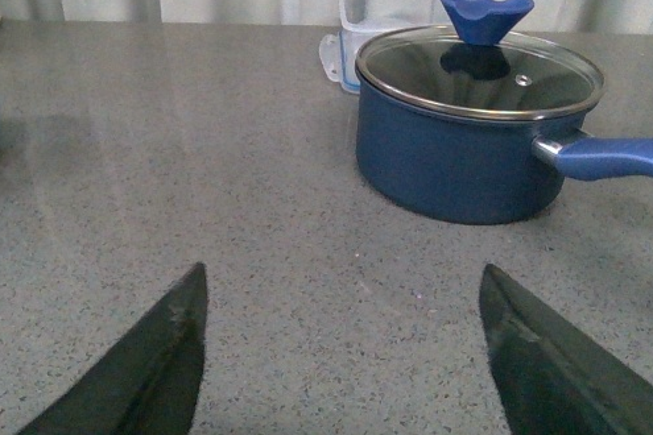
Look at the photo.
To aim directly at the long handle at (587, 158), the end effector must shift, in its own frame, down.
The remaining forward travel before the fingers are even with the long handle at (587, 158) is 177 mm.
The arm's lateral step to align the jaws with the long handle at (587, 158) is 157 mm right.
